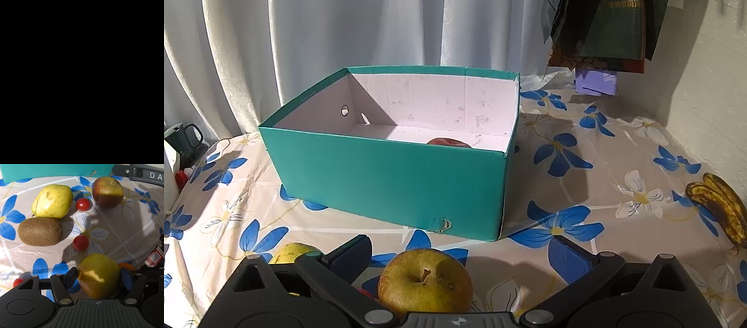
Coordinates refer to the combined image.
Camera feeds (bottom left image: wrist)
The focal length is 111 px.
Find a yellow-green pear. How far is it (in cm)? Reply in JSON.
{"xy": [98, 275], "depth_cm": 11.8}
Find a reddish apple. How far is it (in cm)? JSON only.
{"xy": [107, 192], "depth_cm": 18.9}
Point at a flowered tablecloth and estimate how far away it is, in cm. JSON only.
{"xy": [120, 236], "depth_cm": 23.1}
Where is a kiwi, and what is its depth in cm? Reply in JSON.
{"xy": [40, 232], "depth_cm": 13.4}
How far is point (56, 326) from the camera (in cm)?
3.9
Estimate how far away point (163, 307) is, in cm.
4.9
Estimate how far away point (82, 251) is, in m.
0.190
